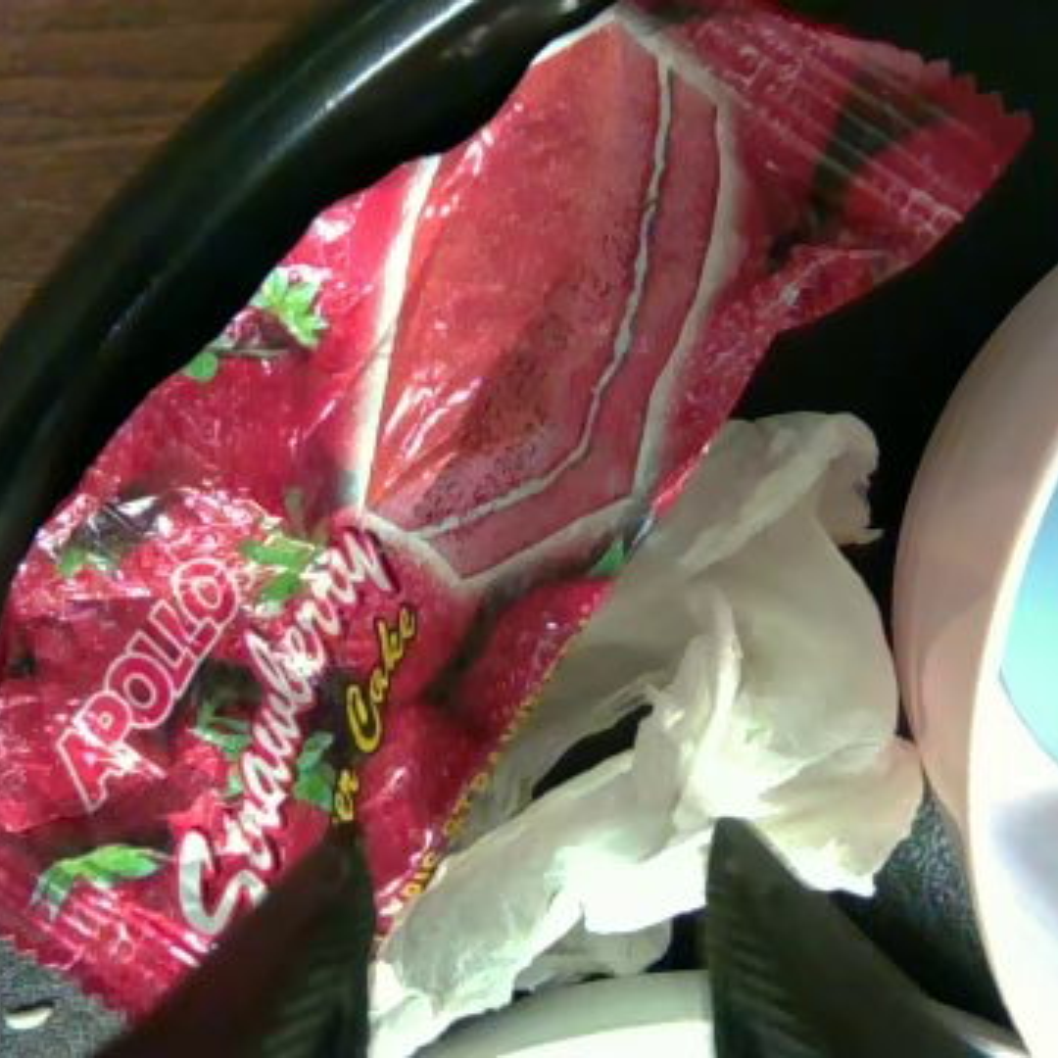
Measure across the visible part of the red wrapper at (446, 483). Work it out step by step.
Real size ≈ 4.8 cm
Edge pixels: (238, 316), (598, 605)
Size in the image = √((598 - 238)² + (605 - 316)²) = 462 px
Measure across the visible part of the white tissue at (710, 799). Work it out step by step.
Real size ≈ 4.0 cm
Edge pixels: (547, 688), (840, 889)
Size in the image = √((840 - 547)² + (889 - 688)²) = 355 px
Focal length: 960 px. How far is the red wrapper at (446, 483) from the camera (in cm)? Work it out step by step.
Depth = focal length · real size / size in the image = 960 · 4.8 / 462 = 10.0 cm
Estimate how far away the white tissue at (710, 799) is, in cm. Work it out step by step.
Depth = focal length · real size / size in the image = 960 · 4.0 / 355 = 10.8 cm
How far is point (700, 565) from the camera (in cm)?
10.0
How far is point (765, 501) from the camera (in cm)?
9.7
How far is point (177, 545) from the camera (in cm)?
10.7
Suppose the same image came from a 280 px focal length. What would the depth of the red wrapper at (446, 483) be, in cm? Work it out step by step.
Depth = focal length · real size / size in the image = 280 · 4.8 / 462 = 2.9 cm
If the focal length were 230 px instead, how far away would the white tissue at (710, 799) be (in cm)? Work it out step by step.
Depth = focal length · real size / size in the image = 230 · 4.0 / 355 = 2.6 cm
